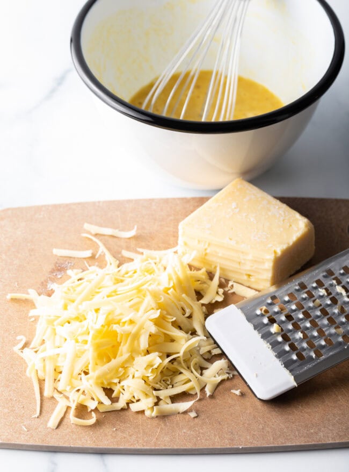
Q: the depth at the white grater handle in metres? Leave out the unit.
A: 0.631
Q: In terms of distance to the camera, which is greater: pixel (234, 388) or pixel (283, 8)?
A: pixel (283, 8)
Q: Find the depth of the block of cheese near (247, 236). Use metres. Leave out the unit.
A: 0.682
